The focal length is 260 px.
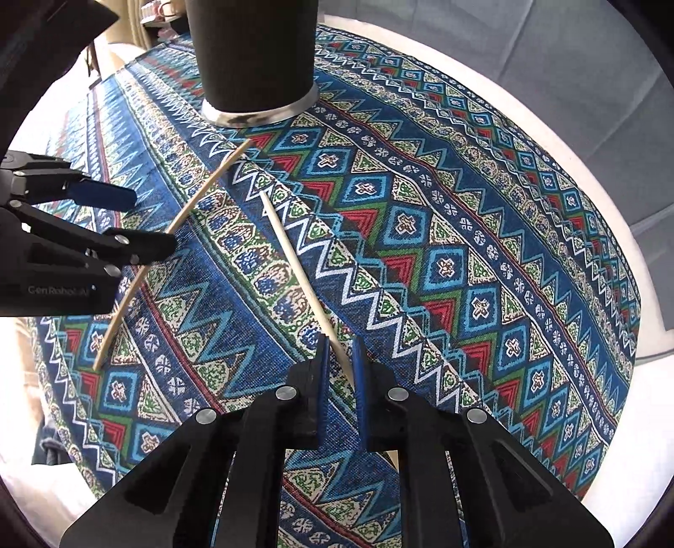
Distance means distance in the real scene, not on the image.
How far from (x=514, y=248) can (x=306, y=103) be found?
0.22 metres

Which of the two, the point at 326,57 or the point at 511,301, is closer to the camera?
the point at 511,301

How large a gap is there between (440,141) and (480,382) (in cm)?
19.9

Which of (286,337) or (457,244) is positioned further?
(457,244)

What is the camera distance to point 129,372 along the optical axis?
113 millimetres

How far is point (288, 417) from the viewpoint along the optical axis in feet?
0.23

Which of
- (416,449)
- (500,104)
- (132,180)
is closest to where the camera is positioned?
(416,449)

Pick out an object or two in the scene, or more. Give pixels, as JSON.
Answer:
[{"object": "round white table", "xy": [590, 177]}, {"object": "grey-blue fabric panel", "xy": [506, 51]}]

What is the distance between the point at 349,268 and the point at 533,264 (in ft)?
0.50

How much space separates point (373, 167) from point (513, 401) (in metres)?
0.19

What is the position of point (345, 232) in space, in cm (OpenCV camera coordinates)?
(0.6, -2.9, 15.5)

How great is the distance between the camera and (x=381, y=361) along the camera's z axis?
131 millimetres

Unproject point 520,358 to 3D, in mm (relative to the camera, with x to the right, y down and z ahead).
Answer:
(124, 52, 136)

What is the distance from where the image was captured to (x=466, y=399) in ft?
0.41

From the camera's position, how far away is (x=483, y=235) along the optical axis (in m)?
0.17

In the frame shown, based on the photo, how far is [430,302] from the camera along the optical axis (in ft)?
0.47

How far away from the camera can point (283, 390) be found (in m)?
0.08

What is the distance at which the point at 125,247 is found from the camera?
9.8cm
